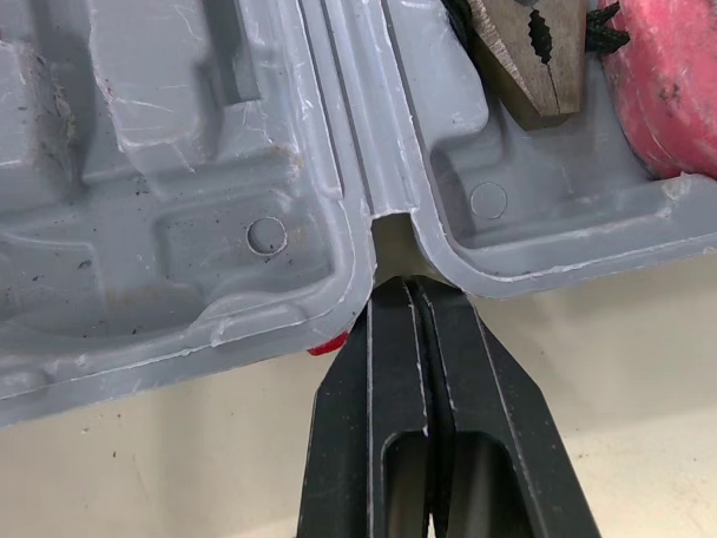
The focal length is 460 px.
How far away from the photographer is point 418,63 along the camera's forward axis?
0.304 feet

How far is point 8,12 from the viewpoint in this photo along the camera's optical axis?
0.101 meters

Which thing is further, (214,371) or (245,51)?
(245,51)

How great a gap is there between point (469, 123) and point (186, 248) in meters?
0.068

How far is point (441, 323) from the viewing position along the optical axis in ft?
0.241

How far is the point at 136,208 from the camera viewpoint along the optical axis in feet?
0.346

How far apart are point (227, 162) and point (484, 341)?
6.6 centimetres

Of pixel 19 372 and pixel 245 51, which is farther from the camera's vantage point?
pixel 245 51

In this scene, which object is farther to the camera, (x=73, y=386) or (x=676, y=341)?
(x=676, y=341)

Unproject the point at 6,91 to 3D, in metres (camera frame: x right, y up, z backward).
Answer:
(-0.071, 0.036, -0.091)

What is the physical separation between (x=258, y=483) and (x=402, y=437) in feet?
0.255

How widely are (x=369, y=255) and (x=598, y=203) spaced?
0.059m

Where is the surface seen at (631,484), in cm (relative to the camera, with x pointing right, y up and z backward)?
(7.2, -5.7, -12.0)

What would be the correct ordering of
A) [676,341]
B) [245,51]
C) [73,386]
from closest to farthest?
[73,386] → [245,51] → [676,341]

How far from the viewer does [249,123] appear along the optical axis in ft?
0.328

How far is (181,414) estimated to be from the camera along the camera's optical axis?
0.118 metres

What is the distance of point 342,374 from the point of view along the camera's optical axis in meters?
0.067

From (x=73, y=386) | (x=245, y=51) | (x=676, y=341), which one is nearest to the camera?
(x=73, y=386)

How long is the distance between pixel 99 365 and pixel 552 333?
104mm

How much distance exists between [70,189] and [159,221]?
0.020 metres

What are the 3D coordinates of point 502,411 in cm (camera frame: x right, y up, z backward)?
(1.9, -1.9, -6.0)

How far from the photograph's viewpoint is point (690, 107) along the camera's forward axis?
8.8cm

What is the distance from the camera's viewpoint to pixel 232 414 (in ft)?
0.390
